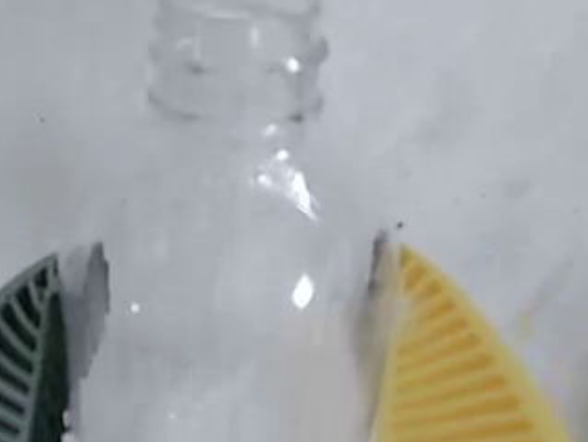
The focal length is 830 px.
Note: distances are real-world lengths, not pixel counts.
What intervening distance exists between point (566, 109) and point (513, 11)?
0.077ft

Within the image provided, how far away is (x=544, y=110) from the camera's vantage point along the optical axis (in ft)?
0.59

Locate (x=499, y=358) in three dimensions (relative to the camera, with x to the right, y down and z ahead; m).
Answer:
(0.026, 0.018, 0.114)

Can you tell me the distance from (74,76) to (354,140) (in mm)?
59

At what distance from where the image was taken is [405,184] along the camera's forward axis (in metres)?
0.18

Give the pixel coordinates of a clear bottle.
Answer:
(228, 252)

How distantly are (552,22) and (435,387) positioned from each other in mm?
97

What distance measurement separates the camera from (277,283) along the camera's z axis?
0.517 ft

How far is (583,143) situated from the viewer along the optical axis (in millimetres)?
183

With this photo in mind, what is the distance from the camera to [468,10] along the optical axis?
0.563 ft

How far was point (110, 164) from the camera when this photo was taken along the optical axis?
164 mm

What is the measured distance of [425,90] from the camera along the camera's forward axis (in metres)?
0.17

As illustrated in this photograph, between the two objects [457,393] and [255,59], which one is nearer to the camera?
[457,393]

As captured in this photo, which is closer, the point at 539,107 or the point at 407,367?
the point at 407,367

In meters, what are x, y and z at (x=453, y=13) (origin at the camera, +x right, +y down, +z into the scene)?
(0.033, -0.042, 0.171)

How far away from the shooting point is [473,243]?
0.18 m

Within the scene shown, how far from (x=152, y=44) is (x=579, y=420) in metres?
0.12
